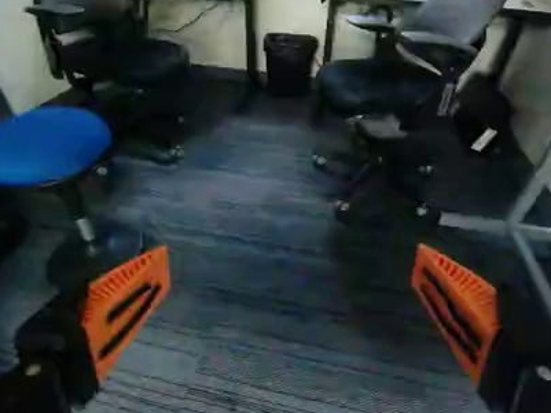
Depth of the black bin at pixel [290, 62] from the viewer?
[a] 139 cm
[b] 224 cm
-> [b]
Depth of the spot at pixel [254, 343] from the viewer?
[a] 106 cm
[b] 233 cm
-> [a]
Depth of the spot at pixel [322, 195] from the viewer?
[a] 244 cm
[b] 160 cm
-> [b]
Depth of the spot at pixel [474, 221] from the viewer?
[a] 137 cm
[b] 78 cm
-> [a]
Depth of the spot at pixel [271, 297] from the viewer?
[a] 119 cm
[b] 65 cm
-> [a]
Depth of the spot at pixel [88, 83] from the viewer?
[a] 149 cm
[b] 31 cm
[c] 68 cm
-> [a]
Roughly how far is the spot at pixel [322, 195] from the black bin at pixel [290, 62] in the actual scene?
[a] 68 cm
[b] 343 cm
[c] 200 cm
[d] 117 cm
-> [d]
